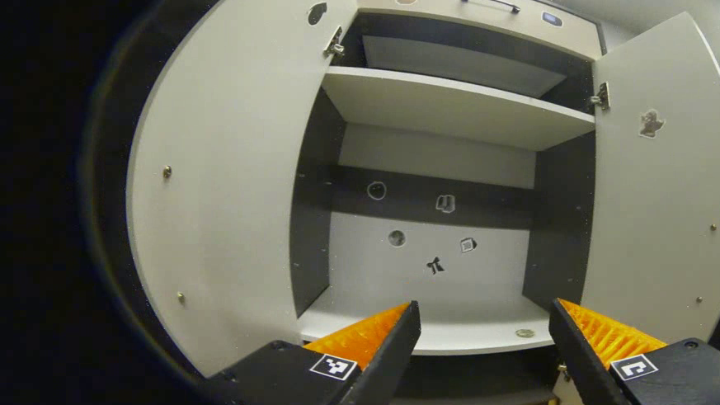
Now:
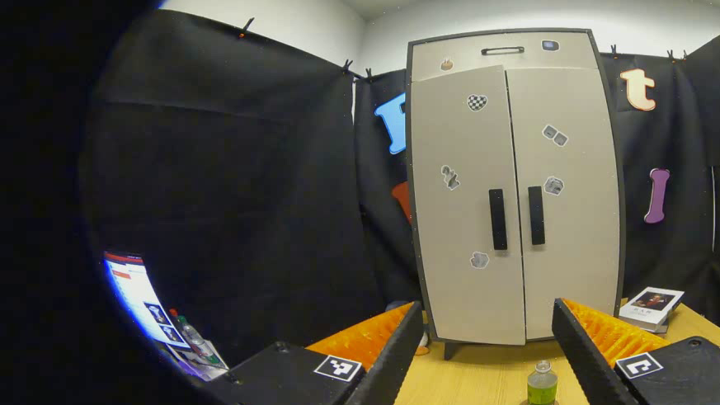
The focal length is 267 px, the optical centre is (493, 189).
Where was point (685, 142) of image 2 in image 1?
hidden
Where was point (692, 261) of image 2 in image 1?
hidden
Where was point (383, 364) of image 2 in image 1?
on the gripper
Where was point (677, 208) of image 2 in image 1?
hidden
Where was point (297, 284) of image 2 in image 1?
out of view
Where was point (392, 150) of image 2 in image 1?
hidden
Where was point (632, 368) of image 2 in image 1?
on the gripper
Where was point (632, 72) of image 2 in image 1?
hidden
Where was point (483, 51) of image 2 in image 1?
out of view
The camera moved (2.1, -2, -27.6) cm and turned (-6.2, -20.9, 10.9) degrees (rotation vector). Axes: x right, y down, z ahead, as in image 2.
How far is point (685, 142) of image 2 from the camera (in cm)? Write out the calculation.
In image 1: hidden, so can't triangulate
Depth ≈ 100.3 cm
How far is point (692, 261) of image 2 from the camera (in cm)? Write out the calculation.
In image 1: hidden, so can't triangulate
Depth ≈ 99.8 cm
